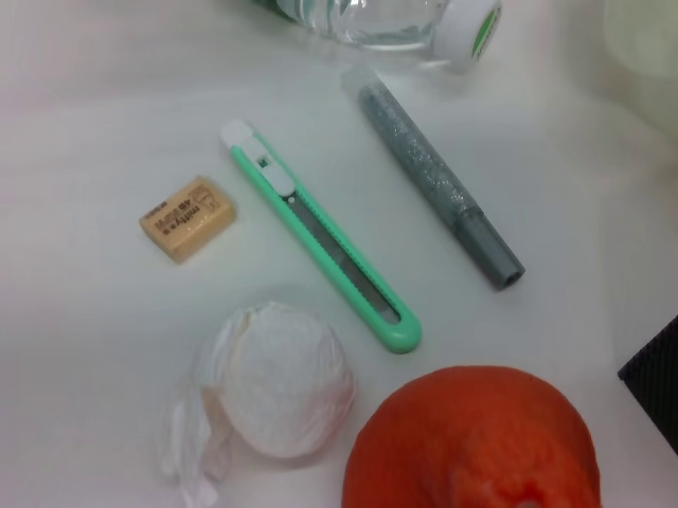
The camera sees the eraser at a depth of 0.258 m.
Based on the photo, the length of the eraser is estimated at 0.034 m.
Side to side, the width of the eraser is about 0.023 m.
